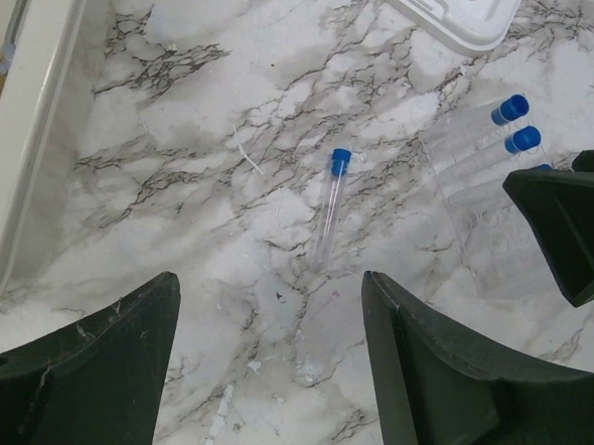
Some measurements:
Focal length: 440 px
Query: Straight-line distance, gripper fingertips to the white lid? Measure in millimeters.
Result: 299
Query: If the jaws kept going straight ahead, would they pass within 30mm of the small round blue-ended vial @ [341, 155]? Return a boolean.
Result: False
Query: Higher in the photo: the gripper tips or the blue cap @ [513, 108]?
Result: The blue cap @ [513, 108]
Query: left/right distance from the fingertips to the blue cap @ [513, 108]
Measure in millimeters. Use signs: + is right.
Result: 133
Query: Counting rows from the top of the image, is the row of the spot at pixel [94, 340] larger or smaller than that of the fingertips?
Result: Larger
